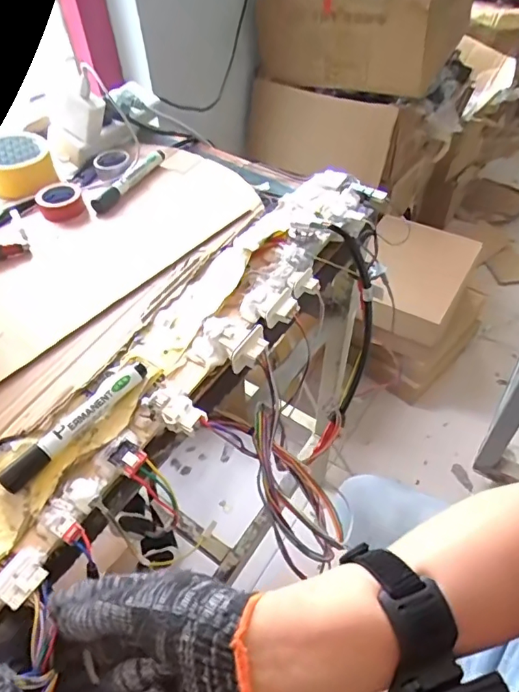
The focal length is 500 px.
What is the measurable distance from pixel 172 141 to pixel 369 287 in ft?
1.201

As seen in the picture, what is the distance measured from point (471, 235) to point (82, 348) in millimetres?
1668

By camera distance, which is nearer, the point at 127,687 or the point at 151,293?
the point at 127,687

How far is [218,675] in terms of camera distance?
0.240m

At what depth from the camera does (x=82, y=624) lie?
0.924 ft

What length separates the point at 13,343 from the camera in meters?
0.449

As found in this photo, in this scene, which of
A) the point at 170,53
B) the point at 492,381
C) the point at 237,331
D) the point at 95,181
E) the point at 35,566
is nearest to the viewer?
the point at 35,566

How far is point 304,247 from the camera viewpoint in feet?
1.654

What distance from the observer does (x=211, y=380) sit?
0.452 m

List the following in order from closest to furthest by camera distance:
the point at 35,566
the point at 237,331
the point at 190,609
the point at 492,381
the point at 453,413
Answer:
the point at 190,609
the point at 35,566
the point at 237,331
the point at 453,413
the point at 492,381

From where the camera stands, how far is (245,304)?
466 millimetres

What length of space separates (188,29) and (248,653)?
1172 millimetres

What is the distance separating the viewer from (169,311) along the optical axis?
1.531ft

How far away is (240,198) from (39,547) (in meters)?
0.411

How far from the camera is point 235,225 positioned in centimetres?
54.9

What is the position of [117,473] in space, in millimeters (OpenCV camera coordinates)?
(-106, 95, 369)

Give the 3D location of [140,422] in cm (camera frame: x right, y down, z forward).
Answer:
(-9.4, 6.1, 39.5)

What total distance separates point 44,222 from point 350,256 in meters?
0.346

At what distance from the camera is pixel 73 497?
35.4 centimetres

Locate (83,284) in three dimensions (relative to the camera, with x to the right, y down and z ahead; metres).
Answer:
(-0.180, -0.063, 0.507)

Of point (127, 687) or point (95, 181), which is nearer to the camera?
point (127, 687)

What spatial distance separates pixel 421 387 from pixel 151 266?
937 mm

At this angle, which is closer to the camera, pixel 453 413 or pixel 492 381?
pixel 453 413
